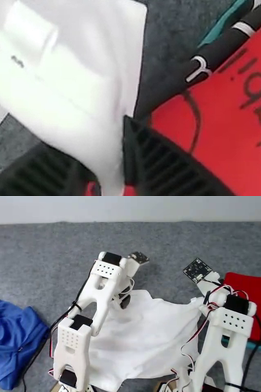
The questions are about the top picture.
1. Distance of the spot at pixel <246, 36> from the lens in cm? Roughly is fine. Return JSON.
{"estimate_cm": 21}
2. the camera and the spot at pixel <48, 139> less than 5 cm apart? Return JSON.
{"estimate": false}
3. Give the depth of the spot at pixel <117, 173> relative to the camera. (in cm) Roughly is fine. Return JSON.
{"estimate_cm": 13}
